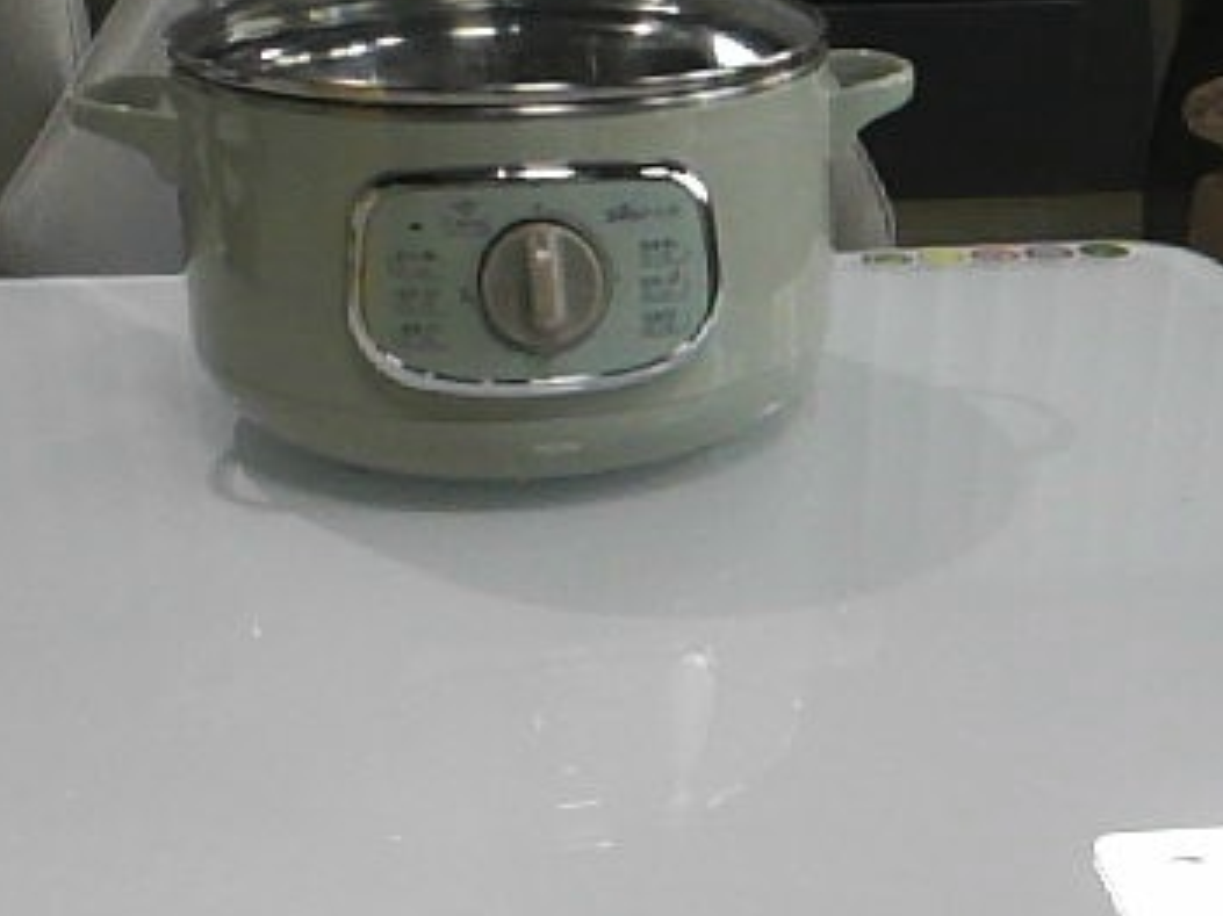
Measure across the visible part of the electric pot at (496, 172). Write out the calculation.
Physical size: about 25.5 cm
Opposite edges: (217, 375), (814, 15)
Apparent size = sqrt((814 - 217)^2 + (375 - 15)^2) = 697 px
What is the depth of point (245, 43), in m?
0.616
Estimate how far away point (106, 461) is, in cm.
64.1
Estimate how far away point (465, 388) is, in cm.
56.0
